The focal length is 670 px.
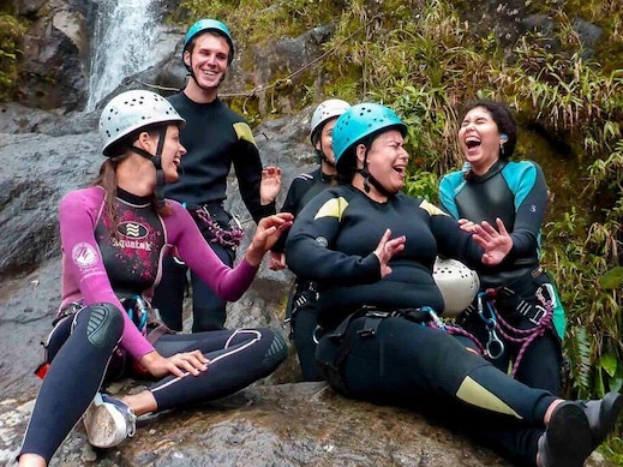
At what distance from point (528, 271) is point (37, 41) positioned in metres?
13.1

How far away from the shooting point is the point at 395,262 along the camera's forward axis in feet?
11.0

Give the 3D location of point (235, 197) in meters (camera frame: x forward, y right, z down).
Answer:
(7.49, -0.82, -0.39)

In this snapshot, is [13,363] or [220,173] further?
[13,363]

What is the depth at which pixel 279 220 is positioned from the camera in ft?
11.4

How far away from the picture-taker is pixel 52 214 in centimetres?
765

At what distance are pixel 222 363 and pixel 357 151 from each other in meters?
1.32

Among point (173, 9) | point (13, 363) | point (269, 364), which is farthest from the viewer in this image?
point (173, 9)

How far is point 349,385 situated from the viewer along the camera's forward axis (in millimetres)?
3399

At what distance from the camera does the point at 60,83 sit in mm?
14301

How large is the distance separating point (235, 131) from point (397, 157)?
1.55 m

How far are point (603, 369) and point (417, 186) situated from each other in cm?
237

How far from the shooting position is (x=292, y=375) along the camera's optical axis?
5.40m

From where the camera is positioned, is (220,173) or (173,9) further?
(173,9)

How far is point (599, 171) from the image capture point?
221 inches

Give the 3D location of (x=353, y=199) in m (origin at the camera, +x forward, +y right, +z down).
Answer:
(3.54, 0.22, -0.18)

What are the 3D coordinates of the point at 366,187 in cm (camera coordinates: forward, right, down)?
(361, 30, -24)

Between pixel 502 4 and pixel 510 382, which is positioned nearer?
pixel 510 382

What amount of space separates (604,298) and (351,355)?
2.86 metres

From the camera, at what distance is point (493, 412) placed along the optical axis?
2792 millimetres

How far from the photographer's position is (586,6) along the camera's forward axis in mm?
6576

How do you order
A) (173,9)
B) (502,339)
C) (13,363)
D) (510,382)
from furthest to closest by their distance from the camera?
1. (173,9)
2. (13,363)
3. (502,339)
4. (510,382)

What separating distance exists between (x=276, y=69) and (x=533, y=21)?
4.10 meters
